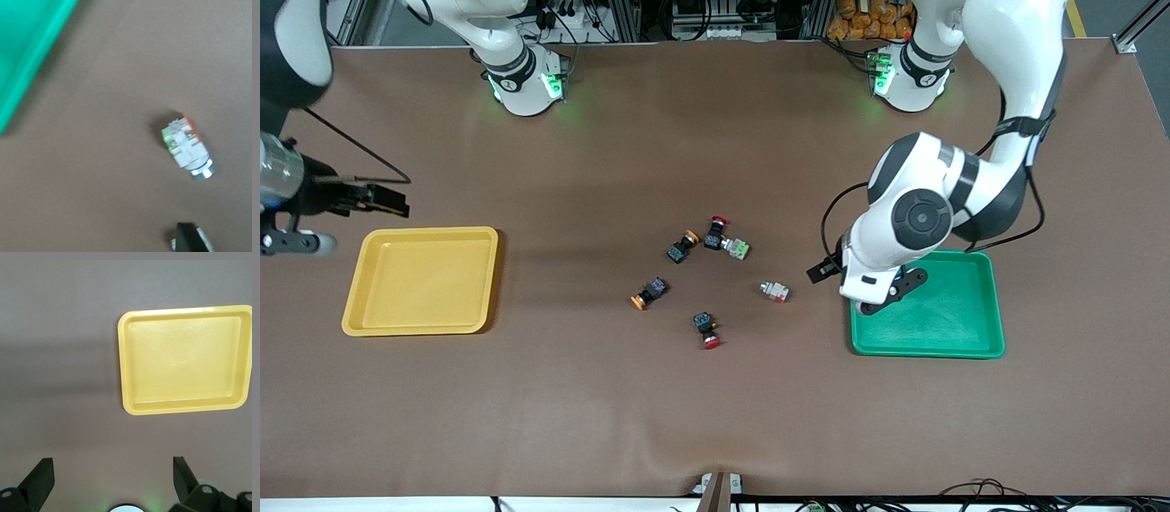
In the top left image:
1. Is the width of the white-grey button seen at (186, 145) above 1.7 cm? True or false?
True.
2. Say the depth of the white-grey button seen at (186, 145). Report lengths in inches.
12.7 in.
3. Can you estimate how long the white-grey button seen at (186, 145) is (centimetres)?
6.8 cm.
